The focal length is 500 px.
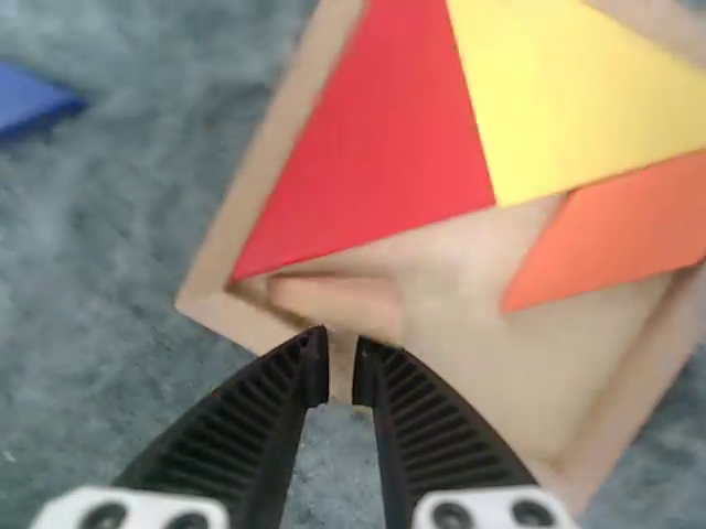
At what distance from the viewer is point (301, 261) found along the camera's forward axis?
0.423ft

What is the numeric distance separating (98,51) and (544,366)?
14.5 cm

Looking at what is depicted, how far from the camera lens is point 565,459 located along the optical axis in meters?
0.135

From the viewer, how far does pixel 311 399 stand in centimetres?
11.3

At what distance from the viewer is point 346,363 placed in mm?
131

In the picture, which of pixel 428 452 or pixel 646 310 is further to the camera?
pixel 646 310

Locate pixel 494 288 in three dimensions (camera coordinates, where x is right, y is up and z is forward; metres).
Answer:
(0.034, -0.006, 0.131)

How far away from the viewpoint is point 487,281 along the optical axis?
13.1 cm

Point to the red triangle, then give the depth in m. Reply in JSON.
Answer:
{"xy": [374, 154], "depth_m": 0.122}

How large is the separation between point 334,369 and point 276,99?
0.071m

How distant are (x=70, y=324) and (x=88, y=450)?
37mm

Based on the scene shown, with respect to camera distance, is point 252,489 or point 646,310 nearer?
point 252,489

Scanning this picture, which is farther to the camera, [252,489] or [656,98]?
[656,98]

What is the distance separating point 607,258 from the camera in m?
0.125

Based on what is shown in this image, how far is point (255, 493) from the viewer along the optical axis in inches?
3.05

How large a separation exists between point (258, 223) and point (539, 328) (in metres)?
0.080

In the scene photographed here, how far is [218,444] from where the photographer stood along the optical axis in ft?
0.282

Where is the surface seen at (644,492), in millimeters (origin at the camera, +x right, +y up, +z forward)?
(79, -64, 140)
